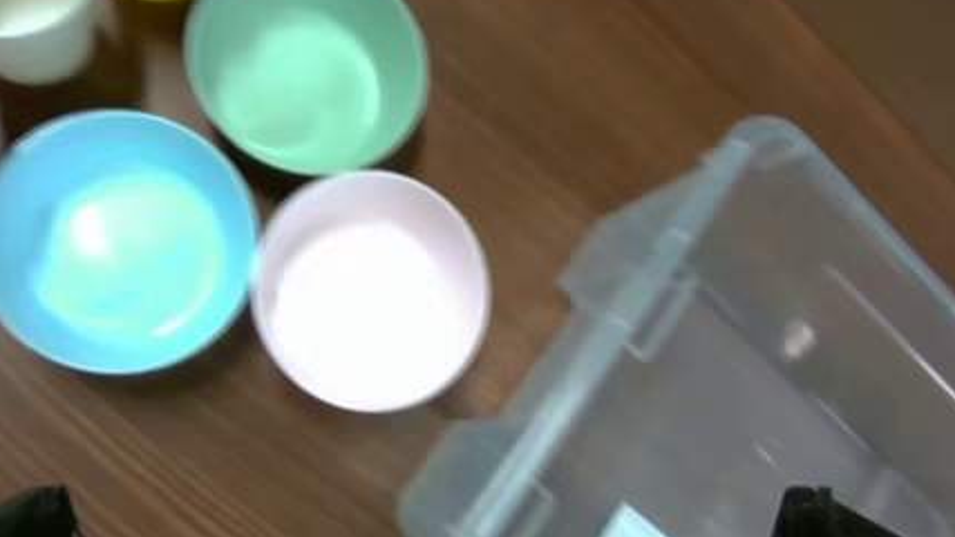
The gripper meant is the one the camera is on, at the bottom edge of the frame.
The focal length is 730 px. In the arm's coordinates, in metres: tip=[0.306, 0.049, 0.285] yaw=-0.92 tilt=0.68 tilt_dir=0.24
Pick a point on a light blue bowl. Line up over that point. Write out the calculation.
Light blue bowl: pixel (117, 218)
Where the gripper would land: (247, 412)
Gap right in the image ≈ -0.069 m
Gap up in the image ≈ 0.096 m
Image right, in the arm's axes = (cos(yaw), sin(yaw)) = (cos(-0.92), sin(-0.92)) = (0.606, -0.796)
Image up, in the arm's axes = (-sin(yaw), cos(yaw)) = (0.796, 0.606)
Move = gap right * image right + gap up * image up = -0.069 * (0.606, -0.796) + 0.096 * (0.796, 0.606) = (0.035, 0.113) m
Goal = tip + move = (0.306, 0.049) + (0.035, 0.113) = (0.341, 0.162) m
Length of the move = sqrt(0.035^2 + 0.113^2) = 0.118 m
Lined up to begin with (within 0.02 m)? 0.118 >= 0.02, so no
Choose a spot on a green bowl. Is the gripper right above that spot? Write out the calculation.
Green bowl: pixel (305, 48)
Where the gripper would land: (247, 412)
Gap right in the image ≈ 0.021 m
Gap up in the image ≈ 0.201 m
Image right, in the arm's axes = (cos(yaw), sin(yaw)) = (cos(-0.92), sin(-0.92)) = (0.606, -0.796)
Image up, in the arm's axes = (-sin(yaw), cos(yaw)) = (0.796, 0.606)
Move = gap right * image right + gap up * image up = 0.021 * (0.606, -0.796) + 0.201 * (0.796, 0.606) = (0.173, 0.105) m
Goal = tip + move = (0.306, 0.049) + (0.173, 0.105) = (0.479, 0.154) m
Length of the move = sqrt(0.173^2 + 0.105^2) = 0.202 m
Lined up (within 0.02 m)? 0.202 >= 0.02, so no
